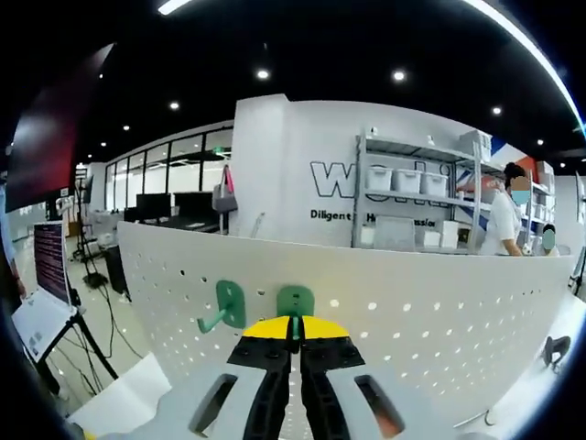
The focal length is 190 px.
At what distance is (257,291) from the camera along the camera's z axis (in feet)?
0.43

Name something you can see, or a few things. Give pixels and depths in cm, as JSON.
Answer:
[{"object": "green hook", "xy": [295, 302], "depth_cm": 12.4}, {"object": "white pegboard", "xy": [430, 321], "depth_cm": 10.5}]

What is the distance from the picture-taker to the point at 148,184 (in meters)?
3.61

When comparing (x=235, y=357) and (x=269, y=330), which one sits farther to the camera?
(x=269, y=330)

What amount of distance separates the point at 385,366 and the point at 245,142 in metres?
2.65

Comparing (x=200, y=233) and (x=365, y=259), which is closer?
(x=365, y=259)

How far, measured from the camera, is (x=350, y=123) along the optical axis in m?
2.27

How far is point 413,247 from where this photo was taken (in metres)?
1.69

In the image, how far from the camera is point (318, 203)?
251.7 cm

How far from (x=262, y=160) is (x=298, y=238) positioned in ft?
3.75

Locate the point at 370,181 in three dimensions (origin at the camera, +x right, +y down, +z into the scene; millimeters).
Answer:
(747, -460, 1814)

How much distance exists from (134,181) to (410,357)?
18.851 ft

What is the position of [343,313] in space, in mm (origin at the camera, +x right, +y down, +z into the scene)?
(32, 58, 118)

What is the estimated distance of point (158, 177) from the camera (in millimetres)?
3523

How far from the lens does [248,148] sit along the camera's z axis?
2347 millimetres

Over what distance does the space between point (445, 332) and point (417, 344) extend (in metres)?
0.03

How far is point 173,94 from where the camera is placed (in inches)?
86.43

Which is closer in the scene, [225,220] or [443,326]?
[443,326]
